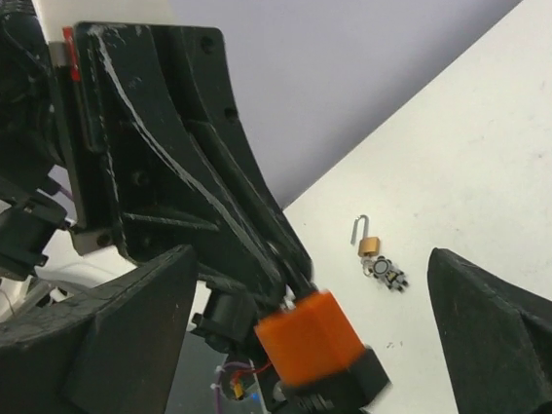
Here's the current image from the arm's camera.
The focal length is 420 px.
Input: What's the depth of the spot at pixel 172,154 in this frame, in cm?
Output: about 16.2 centimetres
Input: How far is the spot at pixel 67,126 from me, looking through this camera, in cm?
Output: about 18.0 centimetres
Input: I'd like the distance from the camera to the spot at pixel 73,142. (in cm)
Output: about 18.3 centimetres
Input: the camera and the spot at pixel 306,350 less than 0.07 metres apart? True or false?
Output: false
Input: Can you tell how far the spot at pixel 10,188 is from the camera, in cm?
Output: about 28.2 centimetres
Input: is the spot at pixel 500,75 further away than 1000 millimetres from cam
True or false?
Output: false
